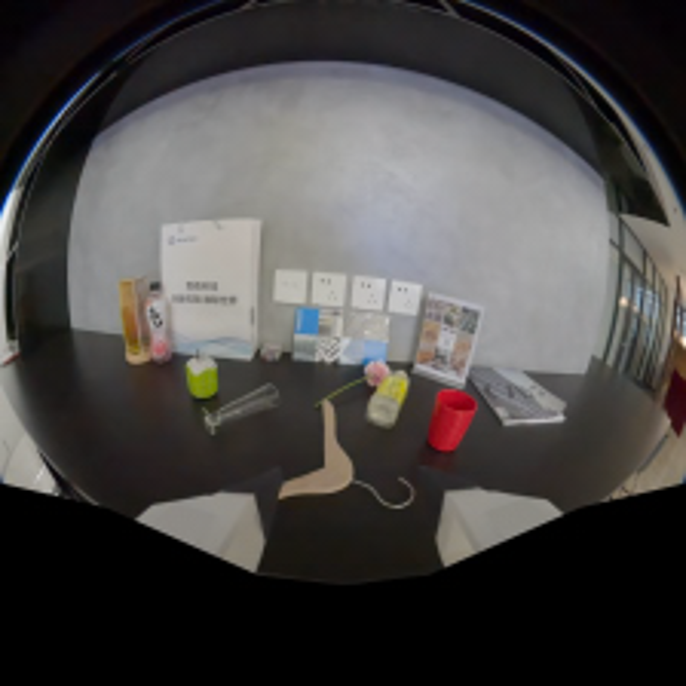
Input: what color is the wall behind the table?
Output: light grey
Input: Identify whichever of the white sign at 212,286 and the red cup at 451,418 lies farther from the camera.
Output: The white sign sits farther back.
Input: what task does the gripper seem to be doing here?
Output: It looks set to pick up or rearrange items on the table, though it isn't clear which one.
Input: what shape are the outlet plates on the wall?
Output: They're roughly square.
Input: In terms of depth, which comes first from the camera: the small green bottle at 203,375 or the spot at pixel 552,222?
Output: The nearer one is the small green bottle at 203,375.
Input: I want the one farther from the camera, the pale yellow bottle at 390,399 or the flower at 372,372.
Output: The flower is the more distant one.
